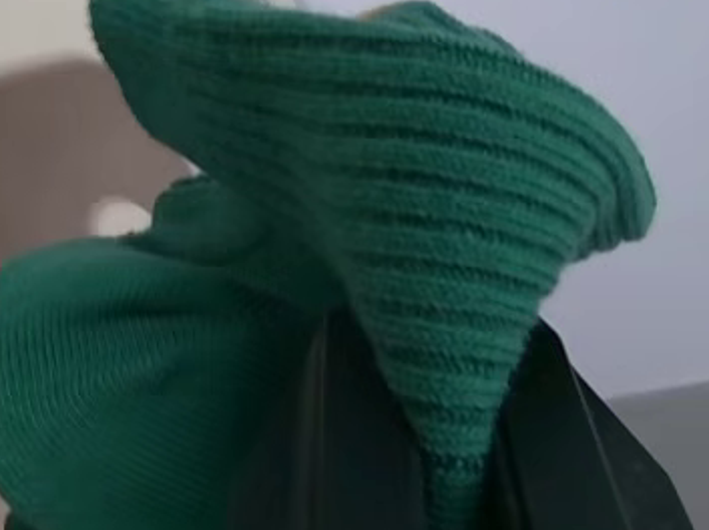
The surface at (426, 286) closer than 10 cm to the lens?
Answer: Yep.
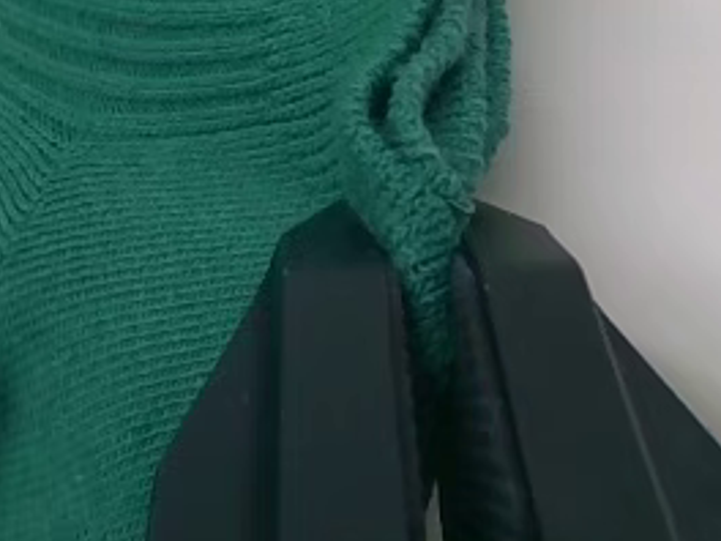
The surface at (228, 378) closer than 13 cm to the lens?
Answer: Yep.
